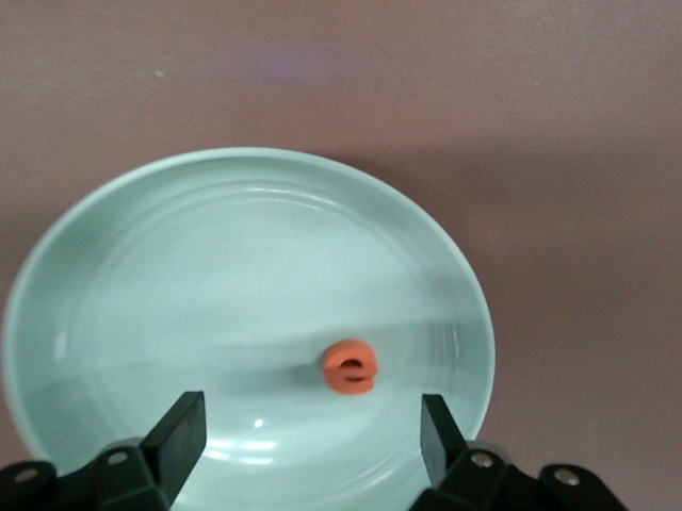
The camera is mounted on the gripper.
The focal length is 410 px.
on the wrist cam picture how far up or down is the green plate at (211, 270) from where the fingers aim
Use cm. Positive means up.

+5.2

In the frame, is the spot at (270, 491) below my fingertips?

yes

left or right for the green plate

left

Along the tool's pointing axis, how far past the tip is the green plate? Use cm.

2.0

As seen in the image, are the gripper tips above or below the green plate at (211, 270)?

below

